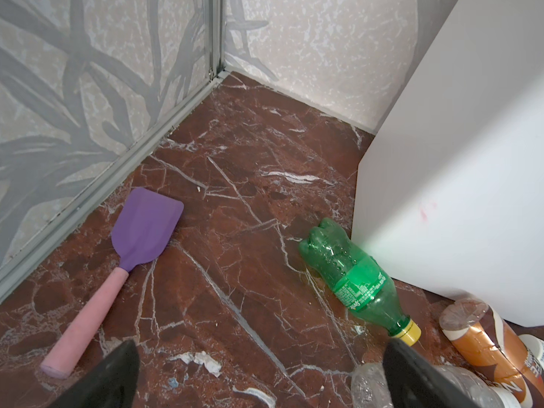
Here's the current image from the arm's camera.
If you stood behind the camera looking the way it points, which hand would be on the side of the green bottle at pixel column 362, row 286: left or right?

right

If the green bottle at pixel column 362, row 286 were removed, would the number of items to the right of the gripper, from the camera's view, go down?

yes

